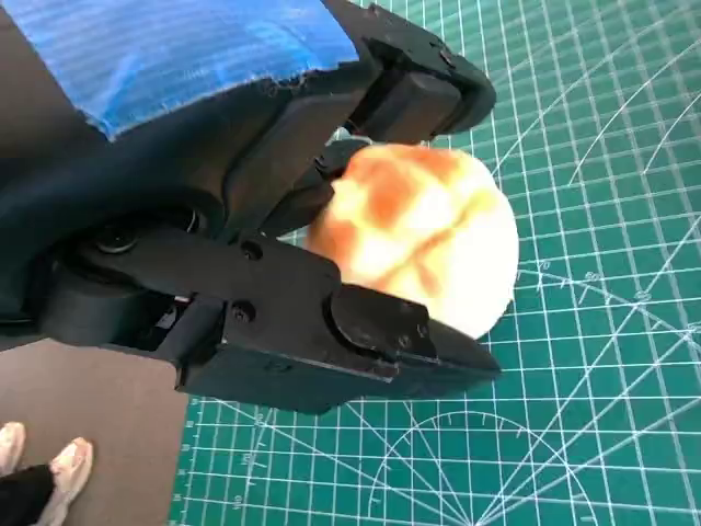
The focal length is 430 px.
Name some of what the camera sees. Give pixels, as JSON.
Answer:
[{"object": "mat", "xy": [592, 416]}, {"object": "shoe", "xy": [60, 472]}]

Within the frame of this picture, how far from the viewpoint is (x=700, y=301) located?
0.131m

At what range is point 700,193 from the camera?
14.2cm
